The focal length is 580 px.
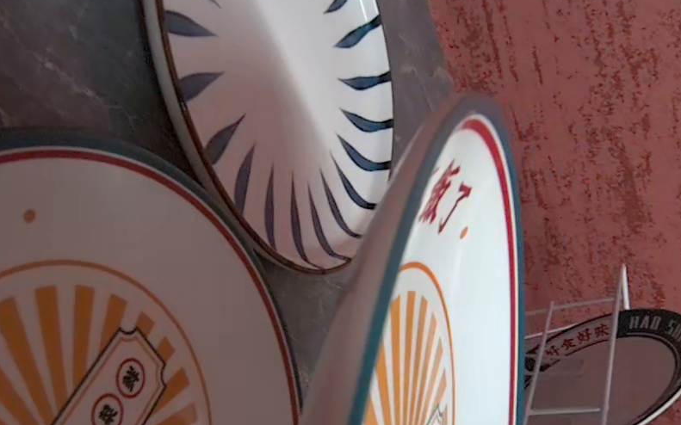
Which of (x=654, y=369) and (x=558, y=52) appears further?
(x=558, y=52)

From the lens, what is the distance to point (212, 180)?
0.222 meters

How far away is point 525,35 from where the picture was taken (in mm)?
553

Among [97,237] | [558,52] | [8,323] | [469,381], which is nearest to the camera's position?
[8,323]

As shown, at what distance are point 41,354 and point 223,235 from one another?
0.248 ft

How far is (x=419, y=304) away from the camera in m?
0.162

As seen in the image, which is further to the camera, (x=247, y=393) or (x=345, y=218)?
(x=345, y=218)

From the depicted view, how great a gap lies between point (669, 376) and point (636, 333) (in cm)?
6.5

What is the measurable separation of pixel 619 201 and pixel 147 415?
22.30 inches

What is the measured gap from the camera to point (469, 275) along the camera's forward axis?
0.190 m

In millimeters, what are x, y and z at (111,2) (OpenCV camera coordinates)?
(-85, -71, 214)

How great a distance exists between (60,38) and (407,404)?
0.156 m

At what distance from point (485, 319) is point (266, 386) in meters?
0.088

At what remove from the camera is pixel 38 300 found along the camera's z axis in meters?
0.151

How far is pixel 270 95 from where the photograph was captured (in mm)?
287

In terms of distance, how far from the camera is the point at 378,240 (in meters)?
0.090

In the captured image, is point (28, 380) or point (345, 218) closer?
point (28, 380)

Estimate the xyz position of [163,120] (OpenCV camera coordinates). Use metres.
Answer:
(-0.071, -0.033, 0.229)

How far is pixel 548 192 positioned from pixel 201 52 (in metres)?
0.489

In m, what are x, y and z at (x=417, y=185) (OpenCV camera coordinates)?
(0.012, -0.004, 0.102)

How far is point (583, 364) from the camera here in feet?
1.731

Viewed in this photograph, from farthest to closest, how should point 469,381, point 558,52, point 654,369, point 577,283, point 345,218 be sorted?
point 577,283 > point 558,52 > point 654,369 > point 345,218 > point 469,381

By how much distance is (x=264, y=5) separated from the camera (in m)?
0.290
